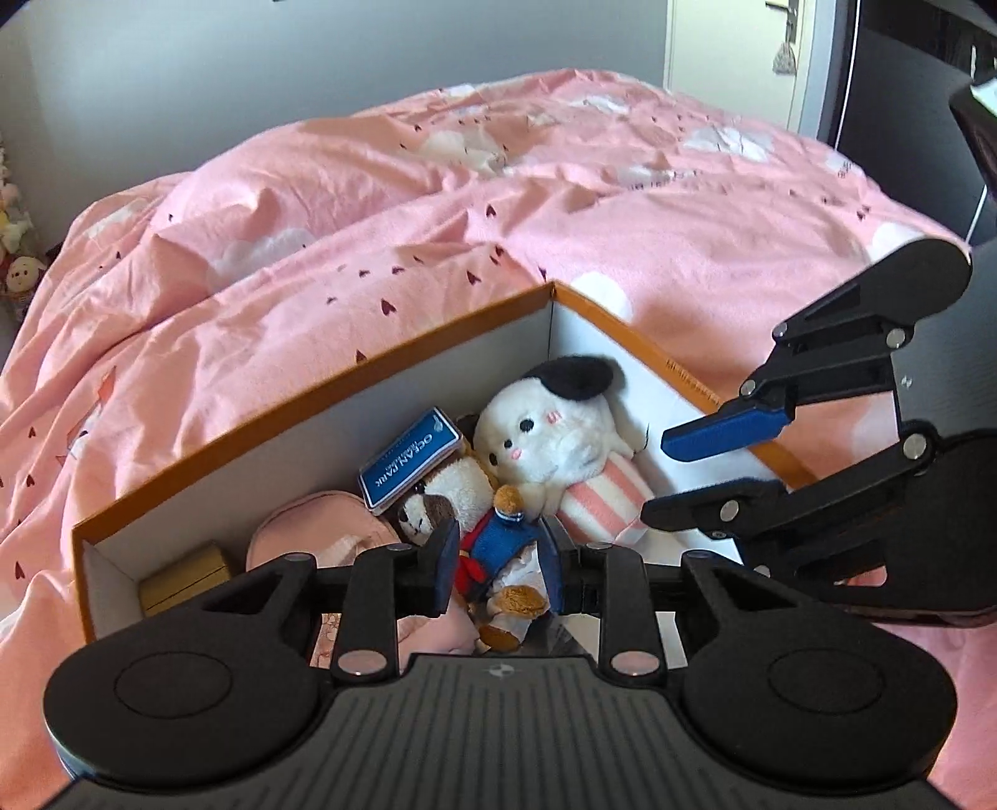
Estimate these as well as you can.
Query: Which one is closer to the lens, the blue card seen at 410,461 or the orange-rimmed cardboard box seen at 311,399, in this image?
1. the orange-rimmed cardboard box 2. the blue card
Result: 1.
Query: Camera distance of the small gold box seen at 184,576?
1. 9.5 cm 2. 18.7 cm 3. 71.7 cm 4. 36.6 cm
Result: 2.
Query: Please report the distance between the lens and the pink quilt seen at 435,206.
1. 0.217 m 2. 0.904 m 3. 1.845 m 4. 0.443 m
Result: 4.
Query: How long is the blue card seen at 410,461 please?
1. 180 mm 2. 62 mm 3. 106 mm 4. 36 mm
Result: 2.
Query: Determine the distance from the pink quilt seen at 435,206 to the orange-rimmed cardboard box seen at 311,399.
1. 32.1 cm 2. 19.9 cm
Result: 1.
